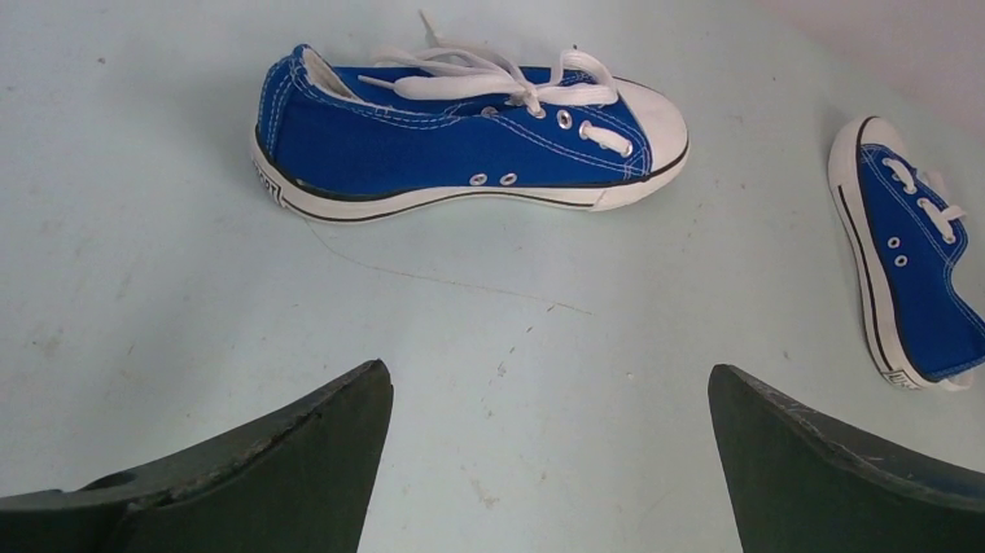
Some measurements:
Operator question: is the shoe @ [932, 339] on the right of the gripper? yep
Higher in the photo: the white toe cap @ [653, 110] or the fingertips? the white toe cap @ [653, 110]
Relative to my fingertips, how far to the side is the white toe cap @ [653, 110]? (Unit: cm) right: 6.4 cm
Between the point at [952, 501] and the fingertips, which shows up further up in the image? the fingertips
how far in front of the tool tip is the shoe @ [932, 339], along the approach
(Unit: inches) 5.9 in
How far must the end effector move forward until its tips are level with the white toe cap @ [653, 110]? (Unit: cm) 22.8 cm
